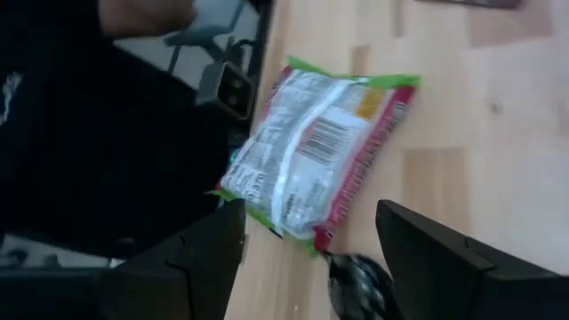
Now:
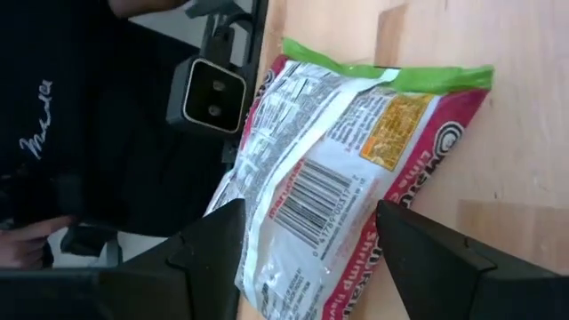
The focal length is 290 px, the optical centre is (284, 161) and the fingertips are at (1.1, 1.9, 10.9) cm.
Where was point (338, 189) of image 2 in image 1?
[340, 133]
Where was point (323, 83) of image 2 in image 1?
[323, 81]
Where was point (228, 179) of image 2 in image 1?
[252, 141]
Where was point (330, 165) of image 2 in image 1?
[335, 120]
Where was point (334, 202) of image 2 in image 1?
[339, 139]
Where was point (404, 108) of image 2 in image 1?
[375, 93]
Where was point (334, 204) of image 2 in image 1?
[339, 140]
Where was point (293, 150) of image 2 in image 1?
[310, 114]
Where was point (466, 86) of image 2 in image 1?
[406, 84]
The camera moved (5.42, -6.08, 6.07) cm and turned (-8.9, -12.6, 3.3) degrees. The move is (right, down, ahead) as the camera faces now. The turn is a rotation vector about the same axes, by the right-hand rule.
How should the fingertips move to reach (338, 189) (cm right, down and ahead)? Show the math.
Match in image 1: (340, 133)
Lens distortion: small
Corrected for the turn = (340, 133) rotated by (8.9, 12.6, -3.3) degrees = (410, 77)
Parallax in y = 77 - 189 = -112 px
Pixels from centre = 77 - 161 = -84 px
Depth = (focal length × move down - pixels from centre × move ahead) / parallax = (290 × (-6.08) - (-84) × 6.07) / (-112) = (-1763.2 - (-509.88)) / (-112) = -1253.32 / (-112) = 11.2 cm
Right of the camera = (x - centre x) × depth / focal length = (338 - 284) × 11.2 / 290 = 2.1 cm
Down from the camera = (y - centre y) × depth / focal length = (189 - 161) × 11.2 / 290 = 1.1 cm
From the fingertips = (right, down, depth) - fingertips = (2.1, 1.1, 11.2) - (1.1, 1.9, 10.9) = (1.0, -0.8, 0.3) cm
Between the fingers? maybe
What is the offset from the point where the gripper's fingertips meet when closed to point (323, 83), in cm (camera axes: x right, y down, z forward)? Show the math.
Match in image 1: (323, 81)
Lens distortion: small
Corrected for the turn = (323, 81) rotated by (8.9, 12.6, -3.3) degrees = (389, 19)
Parallax in x = 389 - 323 = 66 px
Pixels from centre = 389 - 284 = 105 px
Depth = (focal length × move right - pixels from centre × move ahead) / parallax = (290 × 5.42 - 105 × 6.07) / 66 = (1571.8 - 637.35) / 66 = 934.45 / 66 = 14.2 cm
Right of the camera = (x - centre x) × depth / focal length = (323 - 284) × 14.2 / 290 = 1.9 cm
Down from the camera = (y - centre y) × depth / focal length = (83 - 161) × 14.2 / 290 = -3.8 cm
From the fingertips = (right, down, depth) - fingertips = (1.9, -3.8, 14.2) - (1.1, 1.9, 10.9) = (0.8, -5.7, 3.3) cm
Between the fingers? no
